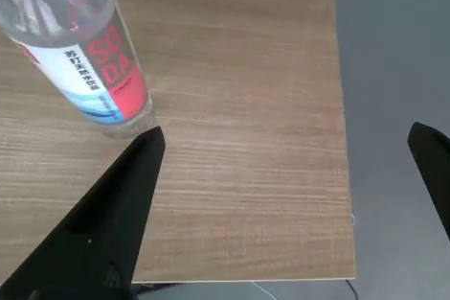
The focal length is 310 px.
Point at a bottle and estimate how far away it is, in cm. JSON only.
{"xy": [56, 14], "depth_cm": 13.6}
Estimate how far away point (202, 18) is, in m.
0.342
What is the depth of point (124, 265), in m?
0.084
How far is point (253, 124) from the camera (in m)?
0.321
